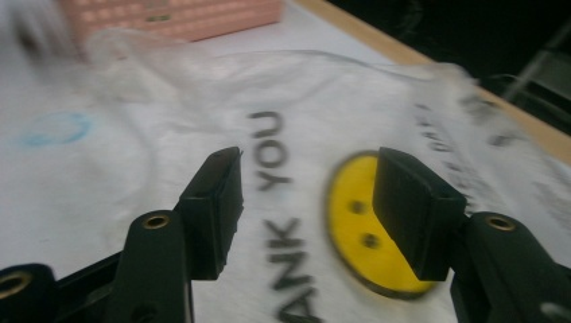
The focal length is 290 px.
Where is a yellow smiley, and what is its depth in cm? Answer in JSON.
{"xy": [366, 222], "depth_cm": 22.4}
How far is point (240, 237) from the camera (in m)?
0.213
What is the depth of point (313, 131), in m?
0.279
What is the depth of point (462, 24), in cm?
160.9
